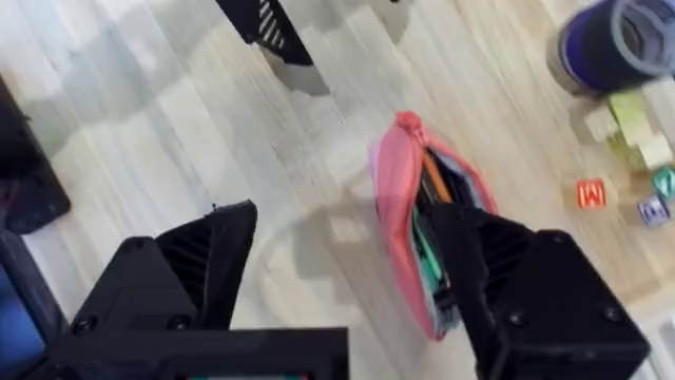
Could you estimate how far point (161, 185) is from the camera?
0.461m

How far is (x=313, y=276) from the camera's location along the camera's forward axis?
45.6 cm

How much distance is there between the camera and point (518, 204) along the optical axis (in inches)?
17.86

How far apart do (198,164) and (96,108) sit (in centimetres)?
14.2

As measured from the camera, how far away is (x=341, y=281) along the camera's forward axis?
45.6 cm

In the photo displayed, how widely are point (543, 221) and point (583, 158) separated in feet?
0.287

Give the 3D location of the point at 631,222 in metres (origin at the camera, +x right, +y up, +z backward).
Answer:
(0.332, -0.043, -0.443)

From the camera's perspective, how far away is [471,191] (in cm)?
37.4

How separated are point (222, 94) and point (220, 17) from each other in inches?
3.68

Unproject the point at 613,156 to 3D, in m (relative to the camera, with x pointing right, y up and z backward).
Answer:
(0.319, 0.033, -0.453)

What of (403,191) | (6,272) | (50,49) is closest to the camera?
(403,191)

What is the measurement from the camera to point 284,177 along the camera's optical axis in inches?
18.08

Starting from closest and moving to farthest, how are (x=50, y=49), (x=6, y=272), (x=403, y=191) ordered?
(x=403, y=191), (x=6, y=272), (x=50, y=49)

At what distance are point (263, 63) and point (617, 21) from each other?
1.201 ft

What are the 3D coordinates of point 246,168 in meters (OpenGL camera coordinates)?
(-0.114, 0.020, -0.460)

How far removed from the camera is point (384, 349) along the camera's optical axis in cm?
45.4

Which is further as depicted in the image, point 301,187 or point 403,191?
point 301,187

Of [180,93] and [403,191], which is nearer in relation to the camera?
[403,191]

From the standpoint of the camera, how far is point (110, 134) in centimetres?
46.3

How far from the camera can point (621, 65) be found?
0.367 meters

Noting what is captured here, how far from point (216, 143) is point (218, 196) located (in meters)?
0.064

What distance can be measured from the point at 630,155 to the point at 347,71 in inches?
13.36

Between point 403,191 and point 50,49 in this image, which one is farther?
point 50,49
